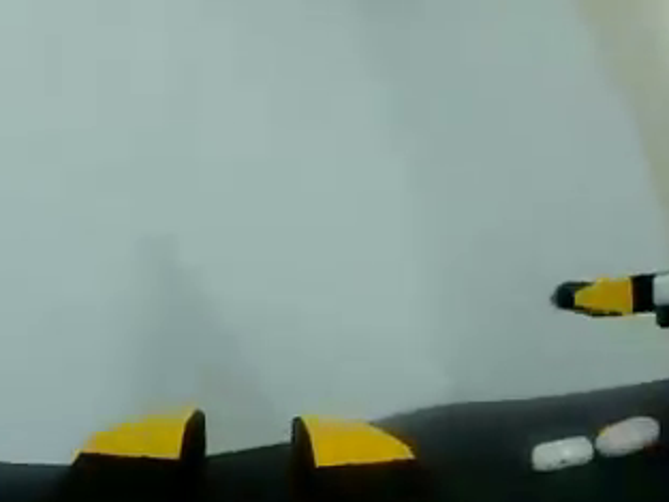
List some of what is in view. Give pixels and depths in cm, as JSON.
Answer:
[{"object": "white wall", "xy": [84, 107], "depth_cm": 55.2}]

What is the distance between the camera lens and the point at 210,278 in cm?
64.0

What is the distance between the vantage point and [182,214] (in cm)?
63.0

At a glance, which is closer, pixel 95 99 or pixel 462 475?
pixel 462 475

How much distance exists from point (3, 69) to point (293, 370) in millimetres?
637

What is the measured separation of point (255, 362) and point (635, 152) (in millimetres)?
700

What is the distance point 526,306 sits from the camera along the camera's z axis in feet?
2.545

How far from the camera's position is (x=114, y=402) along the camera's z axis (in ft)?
1.695

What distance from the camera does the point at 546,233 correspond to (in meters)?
0.753

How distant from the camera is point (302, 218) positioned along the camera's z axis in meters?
0.766

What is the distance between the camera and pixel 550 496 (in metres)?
0.278

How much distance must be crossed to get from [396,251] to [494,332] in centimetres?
25.2

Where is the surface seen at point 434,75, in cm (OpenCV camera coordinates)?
(23.5, -37.9, 94.1)

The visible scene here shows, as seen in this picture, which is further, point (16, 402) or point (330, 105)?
point (330, 105)

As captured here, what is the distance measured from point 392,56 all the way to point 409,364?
703mm

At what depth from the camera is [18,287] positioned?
46.1cm

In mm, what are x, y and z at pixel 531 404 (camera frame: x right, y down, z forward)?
(337, 259, 681)

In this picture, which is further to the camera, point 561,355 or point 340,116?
point 340,116
